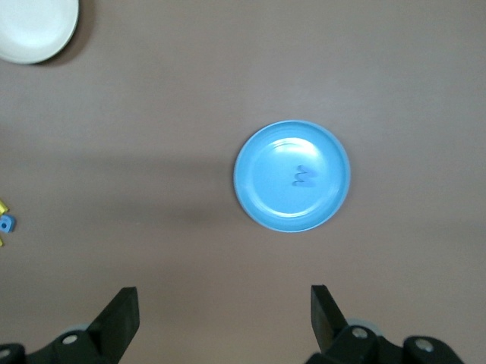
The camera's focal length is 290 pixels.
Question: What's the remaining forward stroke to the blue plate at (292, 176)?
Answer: Estimated 14.5in.

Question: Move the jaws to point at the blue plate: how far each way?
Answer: Just 3.9in to the right and 1.2in up.

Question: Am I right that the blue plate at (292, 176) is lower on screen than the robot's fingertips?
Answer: No.

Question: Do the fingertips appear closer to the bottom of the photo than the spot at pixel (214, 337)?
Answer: No.

